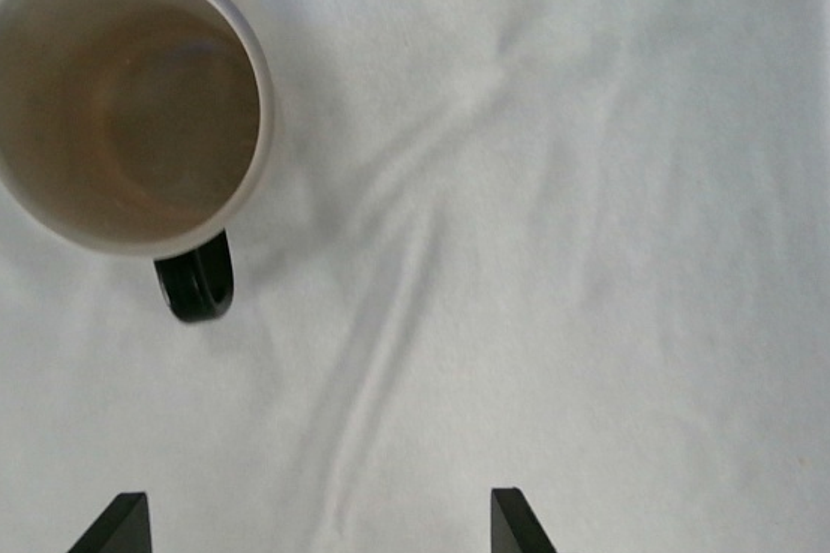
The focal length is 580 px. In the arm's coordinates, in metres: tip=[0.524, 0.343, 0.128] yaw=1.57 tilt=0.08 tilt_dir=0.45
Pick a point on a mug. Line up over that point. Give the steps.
Mug: at (125, 99)
Where the gripper would land: (327, 361)
Gap right in the picture ≈ -0.088 m
Gap up in the picture ≈ 0.124 m
Picture right, in the arm's axes = (cos(yaw), sin(yaw)) = (cos(1.57), sin(1.57)) = (0.001, 1.000)
Picture up, in the arm's axes = (-sin(yaw), cos(yaw)) = (-1.000, 0.001)
Move = gap right * picture right + gap up * picture up = -0.088 * (0.001, 1.000) + 0.124 * (-1.000, 0.001) = (-0.124, -0.088) m
Goal = tip + move = (0.524, 0.343) + (-0.124, -0.088) = (0.400, 0.255) m
Distance to move = sqrt((-0.124)^2 + (-0.088)^2) = 0.152 m
Lined up already (within 0.02 m)? 0.152 >= 0.02, so no
